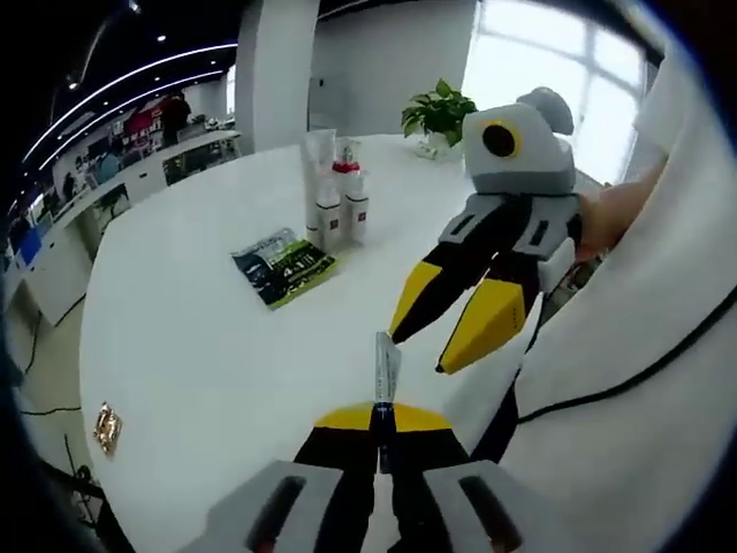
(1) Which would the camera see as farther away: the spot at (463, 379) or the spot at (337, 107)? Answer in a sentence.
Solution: That would be the spot at (337, 107).
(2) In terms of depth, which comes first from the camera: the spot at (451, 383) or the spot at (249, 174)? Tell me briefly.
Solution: Looks like the spot at (451, 383).
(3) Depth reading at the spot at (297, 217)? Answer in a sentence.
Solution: It's roughly 452 millimetres from the lens.
